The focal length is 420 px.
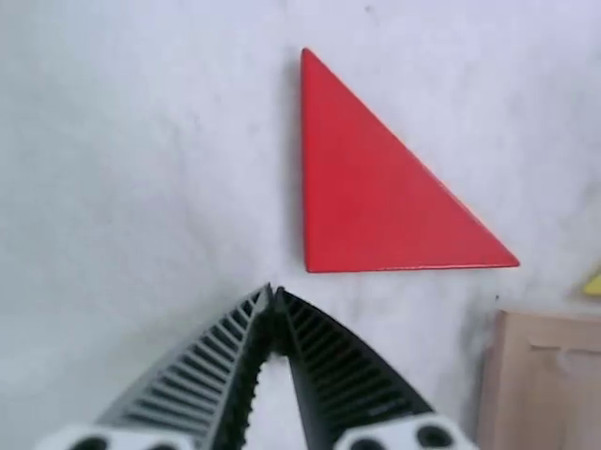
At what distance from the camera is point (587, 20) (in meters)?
0.141

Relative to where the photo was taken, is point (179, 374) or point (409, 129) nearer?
point (179, 374)

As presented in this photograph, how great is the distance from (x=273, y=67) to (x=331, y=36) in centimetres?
2.1

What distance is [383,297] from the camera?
0.134 metres

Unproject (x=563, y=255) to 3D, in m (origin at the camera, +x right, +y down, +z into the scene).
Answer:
(0.087, 0.010, 0.140)

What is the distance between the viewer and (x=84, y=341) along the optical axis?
12.6cm

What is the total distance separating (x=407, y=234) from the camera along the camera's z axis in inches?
4.99

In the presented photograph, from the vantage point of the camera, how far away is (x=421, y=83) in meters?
0.136

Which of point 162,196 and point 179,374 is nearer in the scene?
point 179,374

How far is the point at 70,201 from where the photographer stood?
12.6 cm

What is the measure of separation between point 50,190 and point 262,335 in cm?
7.6

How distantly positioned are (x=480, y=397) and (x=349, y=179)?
8.2cm

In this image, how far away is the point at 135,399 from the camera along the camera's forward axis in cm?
8.8

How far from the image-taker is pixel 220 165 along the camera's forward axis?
0.130 metres

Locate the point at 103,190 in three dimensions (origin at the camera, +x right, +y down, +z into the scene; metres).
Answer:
(-0.059, -0.010, 0.127)

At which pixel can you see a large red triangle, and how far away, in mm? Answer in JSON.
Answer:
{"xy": [376, 197], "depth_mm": 126}

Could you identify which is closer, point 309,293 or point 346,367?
point 346,367
